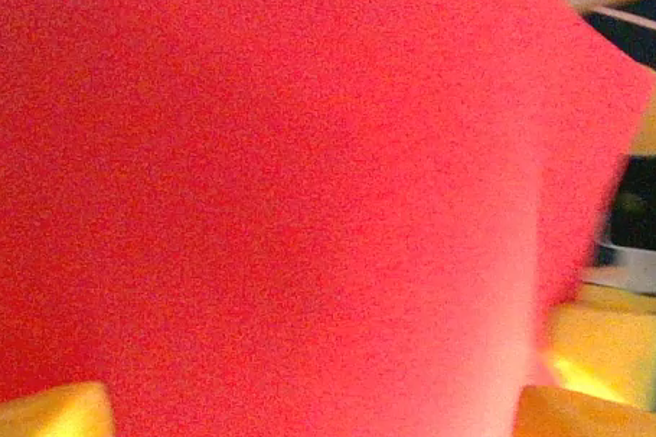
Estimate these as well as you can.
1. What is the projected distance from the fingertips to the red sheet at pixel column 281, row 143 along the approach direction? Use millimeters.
30 mm
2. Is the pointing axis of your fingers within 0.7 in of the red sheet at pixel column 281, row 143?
No
